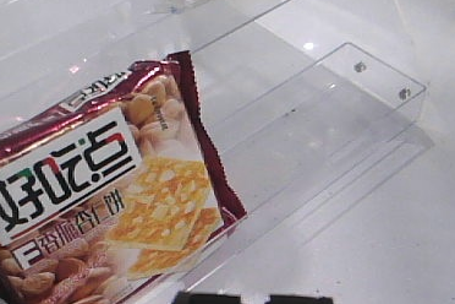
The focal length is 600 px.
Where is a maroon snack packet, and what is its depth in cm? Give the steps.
Position in the image: (100, 197)
Edges: (45, 111), (144, 286)
Size in the image = sqrt((144 - 45)**2 + (286 - 111)**2) = 201 px
Real size ~ 11.2 cm
Depth = focal length * real size / size in the image = 600 * 11.2 / 201 = 33.4 cm
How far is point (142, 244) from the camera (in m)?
0.335
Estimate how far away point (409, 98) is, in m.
0.461
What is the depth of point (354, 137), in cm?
45.4
